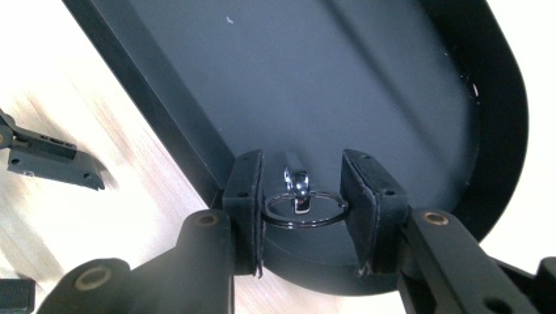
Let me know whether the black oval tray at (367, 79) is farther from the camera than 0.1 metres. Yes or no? Yes
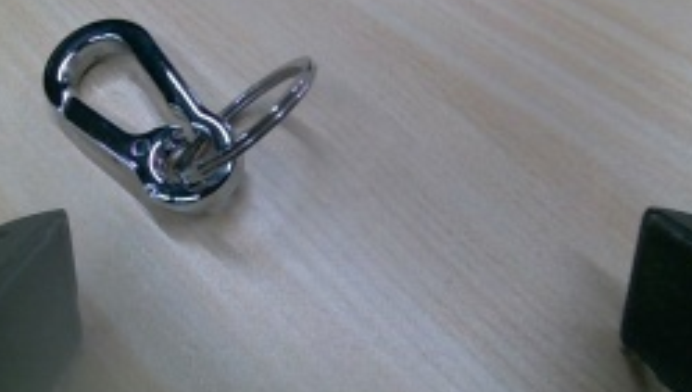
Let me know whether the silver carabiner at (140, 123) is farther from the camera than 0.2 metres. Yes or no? No
